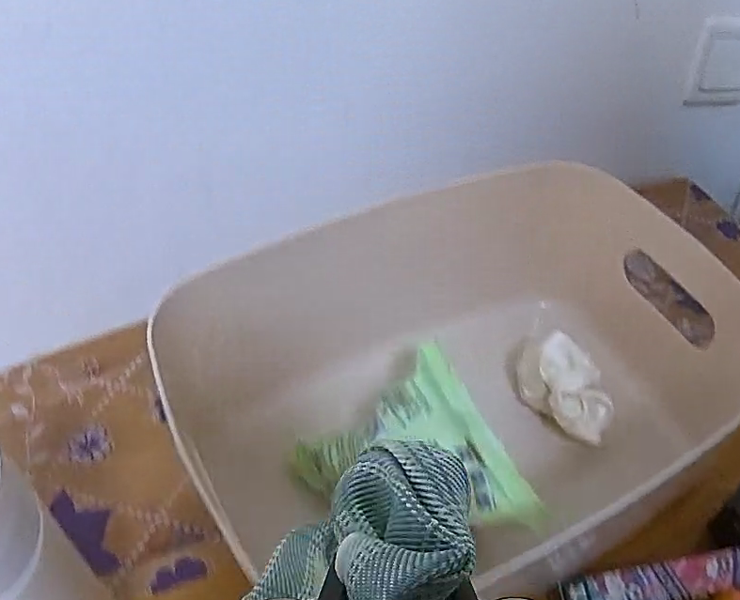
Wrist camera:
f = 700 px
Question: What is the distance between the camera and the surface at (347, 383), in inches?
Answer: ~17.8 inches

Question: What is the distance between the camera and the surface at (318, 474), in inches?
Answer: ~15.7 inches

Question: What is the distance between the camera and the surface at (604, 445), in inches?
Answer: ~16.5 inches

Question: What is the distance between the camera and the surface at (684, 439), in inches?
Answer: ~16.6 inches

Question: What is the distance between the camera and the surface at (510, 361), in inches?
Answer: ~18.4 inches

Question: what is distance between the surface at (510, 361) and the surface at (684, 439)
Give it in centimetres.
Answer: ~13.1 centimetres

